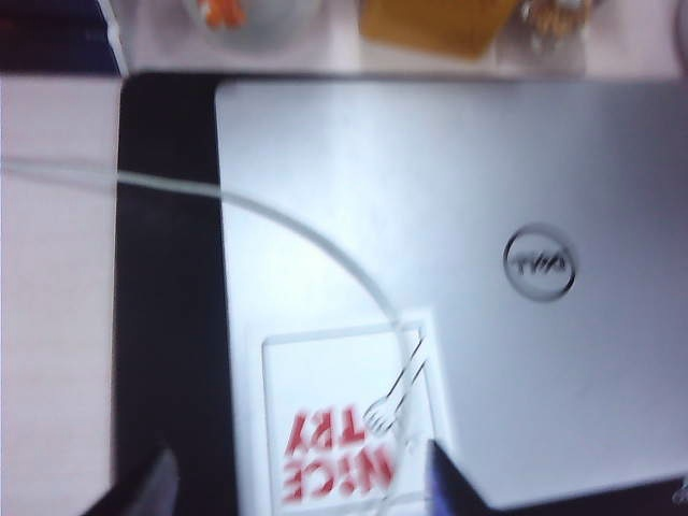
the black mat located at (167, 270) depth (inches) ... 9.8
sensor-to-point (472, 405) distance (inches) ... 9.2
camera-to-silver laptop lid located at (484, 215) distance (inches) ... 10.3
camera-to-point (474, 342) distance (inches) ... 9.5
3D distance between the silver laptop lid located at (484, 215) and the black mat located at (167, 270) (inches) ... 6.6
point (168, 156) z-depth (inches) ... 10.5
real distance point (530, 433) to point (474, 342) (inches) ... 1.9
